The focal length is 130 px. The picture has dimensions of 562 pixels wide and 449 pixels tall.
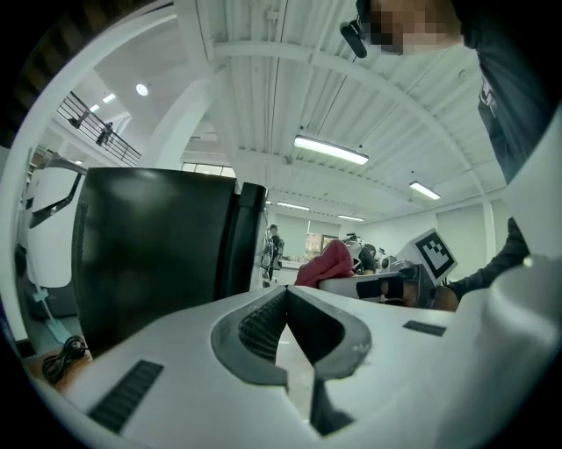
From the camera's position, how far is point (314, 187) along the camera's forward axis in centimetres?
379.7

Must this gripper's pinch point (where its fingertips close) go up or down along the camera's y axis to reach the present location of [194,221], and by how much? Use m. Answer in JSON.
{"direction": "up", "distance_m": 0.052}

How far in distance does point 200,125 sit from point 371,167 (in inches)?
236.56

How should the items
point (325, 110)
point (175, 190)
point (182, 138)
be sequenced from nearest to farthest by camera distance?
point (175, 190), point (182, 138), point (325, 110)

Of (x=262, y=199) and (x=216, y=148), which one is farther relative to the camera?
(x=216, y=148)

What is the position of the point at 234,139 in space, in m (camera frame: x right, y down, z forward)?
(-0.906, -1.479, 2.123)

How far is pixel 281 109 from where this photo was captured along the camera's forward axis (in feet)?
5.053

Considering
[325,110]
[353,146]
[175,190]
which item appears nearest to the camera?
[175,190]

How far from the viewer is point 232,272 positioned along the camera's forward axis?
136mm

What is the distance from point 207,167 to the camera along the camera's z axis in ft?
19.812

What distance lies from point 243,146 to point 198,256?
9.509 feet

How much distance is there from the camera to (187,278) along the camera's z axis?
12.9cm

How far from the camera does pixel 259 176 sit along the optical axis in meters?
3.650

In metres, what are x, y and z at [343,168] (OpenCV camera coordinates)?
(1.314, -1.153, 2.695)

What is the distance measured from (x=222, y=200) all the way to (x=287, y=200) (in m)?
4.519

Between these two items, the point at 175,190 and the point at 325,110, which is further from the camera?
the point at 325,110

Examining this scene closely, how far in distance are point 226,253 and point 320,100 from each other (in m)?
2.037

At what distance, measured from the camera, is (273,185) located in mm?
4129

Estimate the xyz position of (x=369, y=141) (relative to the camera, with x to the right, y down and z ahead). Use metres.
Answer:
(1.402, -1.312, 1.785)

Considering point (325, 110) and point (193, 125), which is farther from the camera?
point (325, 110)

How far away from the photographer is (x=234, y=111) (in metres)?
1.613

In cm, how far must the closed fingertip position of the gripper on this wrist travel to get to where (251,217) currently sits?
8.4

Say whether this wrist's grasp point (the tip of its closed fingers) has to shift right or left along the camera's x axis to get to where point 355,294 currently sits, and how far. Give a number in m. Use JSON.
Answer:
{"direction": "right", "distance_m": 0.079}

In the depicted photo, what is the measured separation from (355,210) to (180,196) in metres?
5.191

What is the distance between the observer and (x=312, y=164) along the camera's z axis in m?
2.679

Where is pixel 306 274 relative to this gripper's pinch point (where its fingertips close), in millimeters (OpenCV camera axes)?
(22, 22, 65)

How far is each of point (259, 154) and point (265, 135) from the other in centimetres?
50.9
